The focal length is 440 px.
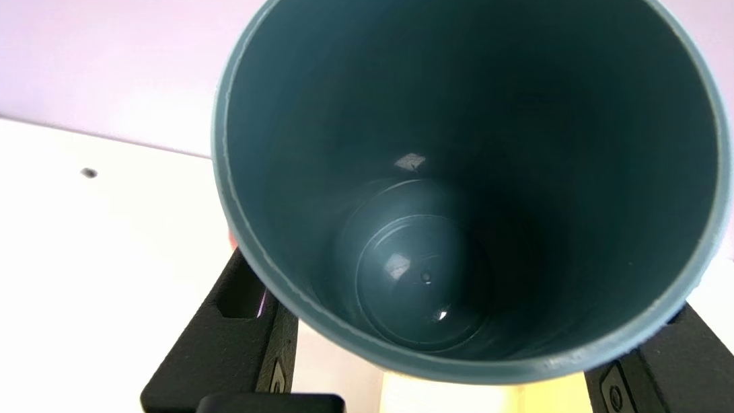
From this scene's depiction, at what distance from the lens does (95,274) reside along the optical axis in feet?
1.27

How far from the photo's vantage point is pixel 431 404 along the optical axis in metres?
0.31

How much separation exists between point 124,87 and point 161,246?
0.16 metres

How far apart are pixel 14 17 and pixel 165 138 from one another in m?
0.15

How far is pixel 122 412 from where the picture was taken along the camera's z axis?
0.32 m

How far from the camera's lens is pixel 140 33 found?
37.8cm

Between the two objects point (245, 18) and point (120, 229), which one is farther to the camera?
point (120, 229)

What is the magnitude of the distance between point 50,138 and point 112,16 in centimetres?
19.3

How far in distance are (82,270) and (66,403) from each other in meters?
0.11

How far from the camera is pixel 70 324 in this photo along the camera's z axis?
1.169 feet

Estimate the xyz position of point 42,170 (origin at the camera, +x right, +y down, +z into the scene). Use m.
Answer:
(-0.327, -0.036, 0.456)

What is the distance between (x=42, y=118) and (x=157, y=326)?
291 millimetres

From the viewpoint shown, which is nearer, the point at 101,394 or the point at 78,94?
the point at 101,394

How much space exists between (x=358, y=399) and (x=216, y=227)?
20.9 cm

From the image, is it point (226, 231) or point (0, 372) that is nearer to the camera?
point (0, 372)

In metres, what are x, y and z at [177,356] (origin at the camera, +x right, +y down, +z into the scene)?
(-0.034, 0.027, 0.081)

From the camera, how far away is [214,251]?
0.41 metres

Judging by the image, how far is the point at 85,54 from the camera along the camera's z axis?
0.41 metres

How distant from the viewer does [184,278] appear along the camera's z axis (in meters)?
0.39

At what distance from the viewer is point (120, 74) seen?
418 mm

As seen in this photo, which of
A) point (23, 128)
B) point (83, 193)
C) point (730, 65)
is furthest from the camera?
point (23, 128)

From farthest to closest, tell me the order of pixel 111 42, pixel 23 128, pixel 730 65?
1. pixel 23 128
2. pixel 111 42
3. pixel 730 65

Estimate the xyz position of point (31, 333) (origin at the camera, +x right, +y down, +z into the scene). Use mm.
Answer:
(-259, 98, 351)
